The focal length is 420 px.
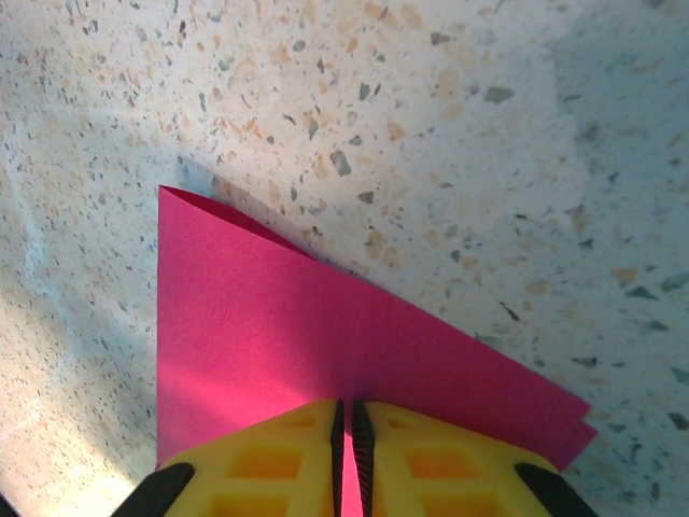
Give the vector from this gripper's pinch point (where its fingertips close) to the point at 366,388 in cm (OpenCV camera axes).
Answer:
(0.3, -0.9, -0.6)

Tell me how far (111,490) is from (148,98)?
7.53 inches

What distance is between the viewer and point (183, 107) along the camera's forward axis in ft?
0.301

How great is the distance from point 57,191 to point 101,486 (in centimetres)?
15.2

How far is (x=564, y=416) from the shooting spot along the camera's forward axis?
0.220 ft

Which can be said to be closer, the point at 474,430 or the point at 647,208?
the point at 647,208

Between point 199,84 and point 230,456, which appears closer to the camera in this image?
point 230,456

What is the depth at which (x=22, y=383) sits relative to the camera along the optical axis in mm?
221

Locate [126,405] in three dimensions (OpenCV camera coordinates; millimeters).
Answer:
(-83, 54, 158)

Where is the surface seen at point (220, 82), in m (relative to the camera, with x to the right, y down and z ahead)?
(-0.025, -0.036, 0.084)

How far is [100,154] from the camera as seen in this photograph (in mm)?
114

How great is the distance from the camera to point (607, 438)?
6.5cm

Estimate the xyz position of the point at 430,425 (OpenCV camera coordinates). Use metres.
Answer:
(0.015, 0.029, 0.073)

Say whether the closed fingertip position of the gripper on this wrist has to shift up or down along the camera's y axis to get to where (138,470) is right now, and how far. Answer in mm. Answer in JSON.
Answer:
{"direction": "down", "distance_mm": 51}

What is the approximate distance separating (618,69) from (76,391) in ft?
0.703

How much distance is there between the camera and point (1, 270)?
184 mm

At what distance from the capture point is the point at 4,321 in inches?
8.00

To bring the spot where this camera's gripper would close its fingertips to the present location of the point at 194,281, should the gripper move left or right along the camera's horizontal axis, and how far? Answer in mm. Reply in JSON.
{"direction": "left", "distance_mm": 39}

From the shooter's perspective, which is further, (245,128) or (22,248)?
(22,248)

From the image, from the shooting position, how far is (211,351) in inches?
4.37

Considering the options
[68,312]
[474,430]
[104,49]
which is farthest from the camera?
[68,312]

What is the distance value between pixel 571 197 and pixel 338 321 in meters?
0.047

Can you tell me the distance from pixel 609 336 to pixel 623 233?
0.015 m

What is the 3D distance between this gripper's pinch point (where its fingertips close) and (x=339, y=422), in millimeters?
14

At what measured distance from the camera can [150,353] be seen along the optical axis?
13.5cm

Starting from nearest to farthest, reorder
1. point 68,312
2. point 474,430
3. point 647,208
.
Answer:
1. point 647,208
2. point 474,430
3. point 68,312

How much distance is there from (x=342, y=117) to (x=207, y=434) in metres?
0.106
